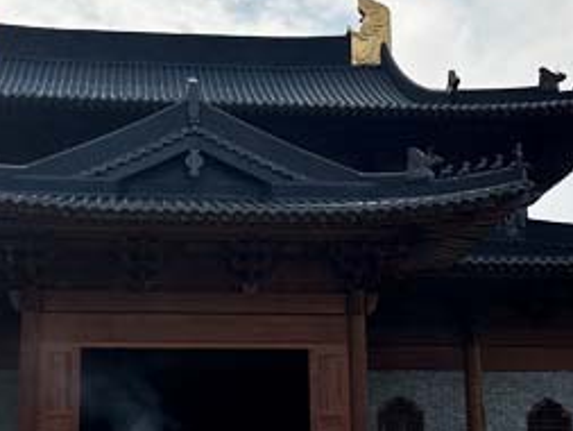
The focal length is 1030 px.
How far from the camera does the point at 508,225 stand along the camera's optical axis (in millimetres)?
24440

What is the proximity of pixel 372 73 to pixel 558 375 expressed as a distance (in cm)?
1013

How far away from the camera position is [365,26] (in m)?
29.4

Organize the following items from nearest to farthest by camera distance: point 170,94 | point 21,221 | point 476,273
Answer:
point 21,221
point 476,273
point 170,94

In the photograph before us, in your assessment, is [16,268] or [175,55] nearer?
[16,268]

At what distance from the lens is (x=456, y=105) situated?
25.2 metres

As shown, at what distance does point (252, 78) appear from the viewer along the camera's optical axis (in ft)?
93.5

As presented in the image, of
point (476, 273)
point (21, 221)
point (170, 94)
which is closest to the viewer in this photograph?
point (21, 221)

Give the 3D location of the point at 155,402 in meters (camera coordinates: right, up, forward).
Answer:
(-3.31, -4.70, 25.38)

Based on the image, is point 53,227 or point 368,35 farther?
point 368,35

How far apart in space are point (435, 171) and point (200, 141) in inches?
285

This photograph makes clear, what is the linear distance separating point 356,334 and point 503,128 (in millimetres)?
8516

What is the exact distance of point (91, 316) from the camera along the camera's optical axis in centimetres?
1860

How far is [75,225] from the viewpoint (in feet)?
58.4

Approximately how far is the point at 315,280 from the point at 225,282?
1.72 metres

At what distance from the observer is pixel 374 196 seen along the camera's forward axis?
19573mm

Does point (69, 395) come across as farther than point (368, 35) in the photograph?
No

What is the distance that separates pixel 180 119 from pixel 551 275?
8194 mm

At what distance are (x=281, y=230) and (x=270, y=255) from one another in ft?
2.96

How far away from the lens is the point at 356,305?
1934cm

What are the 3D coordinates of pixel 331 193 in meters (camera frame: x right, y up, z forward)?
(0.84, 0.39, 19.68)

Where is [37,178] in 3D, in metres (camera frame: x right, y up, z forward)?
(-4.56, 0.69, 18.67)

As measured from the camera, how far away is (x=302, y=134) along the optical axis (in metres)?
25.3
